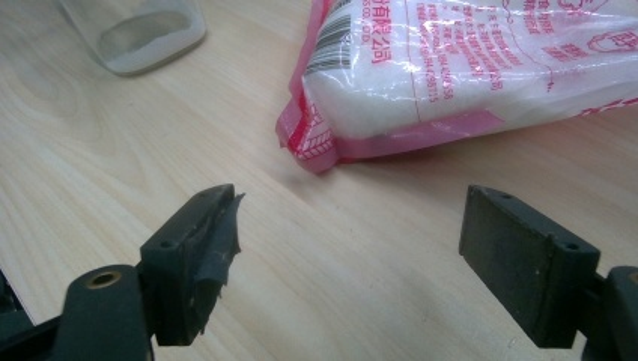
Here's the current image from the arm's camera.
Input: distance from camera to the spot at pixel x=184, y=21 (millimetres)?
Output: The spot at pixel x=184, y=21 sits about 236 mm away.
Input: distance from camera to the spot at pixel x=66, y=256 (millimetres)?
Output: The spot at pixel x=66, y=256 sits about 138 mm away.
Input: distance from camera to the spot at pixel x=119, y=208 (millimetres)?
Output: The spot at pixel x=119, y=208 sits about 150 mm away.
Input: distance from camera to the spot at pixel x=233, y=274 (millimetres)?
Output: The spot at pixel x=233, y=274 sits about 130 mm away.
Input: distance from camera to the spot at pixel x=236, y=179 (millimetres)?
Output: The spot at pixel x=236, y=179 sits about 156 mm away.
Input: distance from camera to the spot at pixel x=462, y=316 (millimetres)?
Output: The spot at pixel x=462, y=316 sits about 118 mm away.
